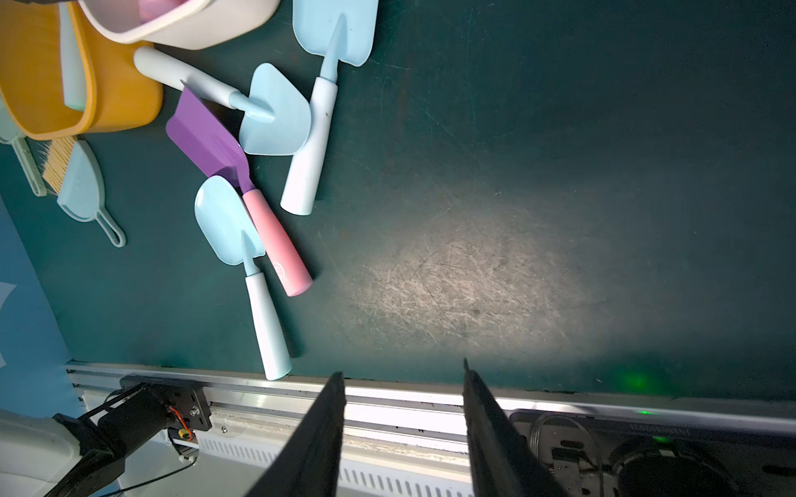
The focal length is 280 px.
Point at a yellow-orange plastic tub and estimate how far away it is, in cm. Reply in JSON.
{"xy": [125, 97], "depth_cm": 26.0}
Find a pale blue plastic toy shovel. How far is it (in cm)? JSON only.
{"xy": [219, 209], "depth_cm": 28.7}
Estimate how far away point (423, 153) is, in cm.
21.2
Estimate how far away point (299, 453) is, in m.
0.063
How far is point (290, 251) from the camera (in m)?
0.266
